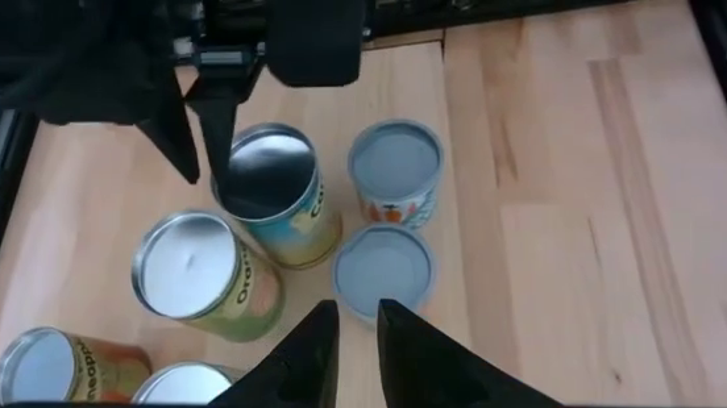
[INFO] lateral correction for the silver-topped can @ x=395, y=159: Right
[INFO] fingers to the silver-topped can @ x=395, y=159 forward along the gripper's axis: 201 millimeters
